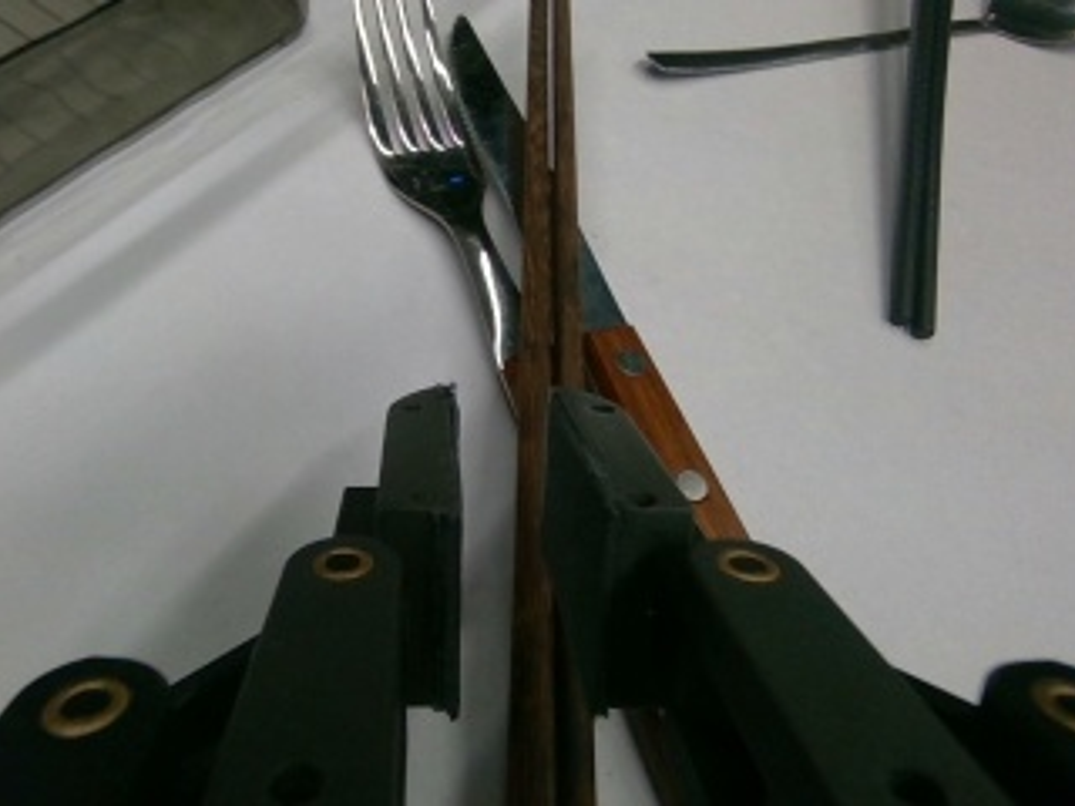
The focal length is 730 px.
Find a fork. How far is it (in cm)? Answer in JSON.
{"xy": [408, 95], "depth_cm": 18.5}
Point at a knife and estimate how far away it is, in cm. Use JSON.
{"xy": [626, 377], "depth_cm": 14.5}
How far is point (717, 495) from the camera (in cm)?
13.4
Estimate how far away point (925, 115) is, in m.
0.198
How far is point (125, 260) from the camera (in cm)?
15.5
